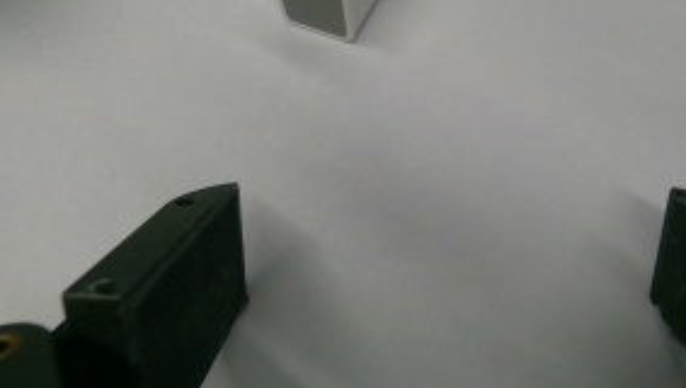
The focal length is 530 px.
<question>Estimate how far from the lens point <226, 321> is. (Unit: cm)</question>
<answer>Around 8.3 centimetres.</answer>
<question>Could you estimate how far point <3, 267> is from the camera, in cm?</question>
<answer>It's about 9.9 centimetres away.</answer>
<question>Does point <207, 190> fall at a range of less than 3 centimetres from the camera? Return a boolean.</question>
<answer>false</answer>
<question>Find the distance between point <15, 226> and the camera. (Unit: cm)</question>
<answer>About 11.6 centimetres from the camera.</answer>
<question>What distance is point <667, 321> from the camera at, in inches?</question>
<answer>That's 3.6 inches.</answer>
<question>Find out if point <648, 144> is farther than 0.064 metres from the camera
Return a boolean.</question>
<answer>true</answer>
